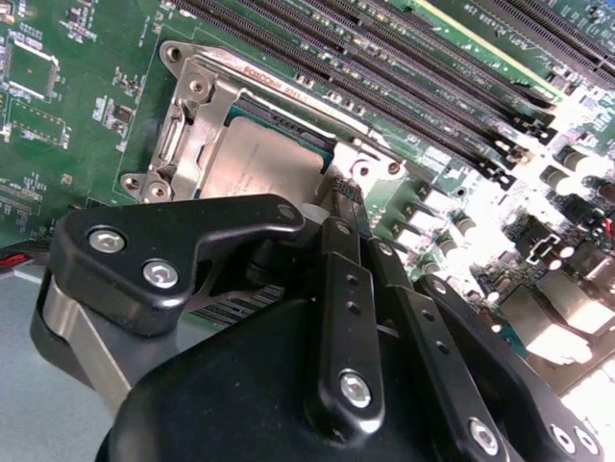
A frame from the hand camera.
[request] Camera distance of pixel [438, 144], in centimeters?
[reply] About 14.9 centimeters
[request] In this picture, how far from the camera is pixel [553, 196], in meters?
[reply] About 0.162 meters
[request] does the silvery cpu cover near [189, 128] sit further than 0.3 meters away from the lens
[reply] No
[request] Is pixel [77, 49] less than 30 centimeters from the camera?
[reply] Yes
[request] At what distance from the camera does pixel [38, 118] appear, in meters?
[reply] About 0.146 meters
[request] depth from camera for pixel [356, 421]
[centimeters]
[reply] About 5.9 centimeters
